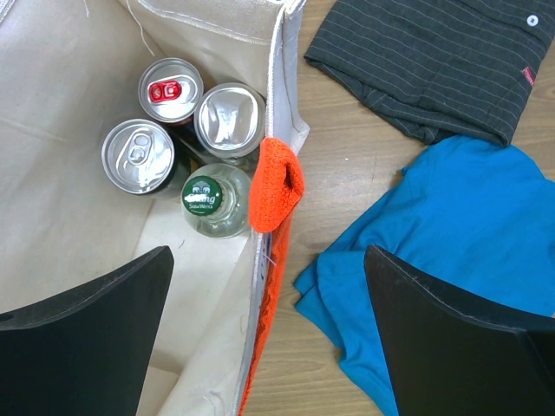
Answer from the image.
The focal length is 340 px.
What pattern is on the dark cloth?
Thin, light stripes
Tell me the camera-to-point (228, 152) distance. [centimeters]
24.9
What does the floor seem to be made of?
Wood or wood-look material
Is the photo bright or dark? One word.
Bright
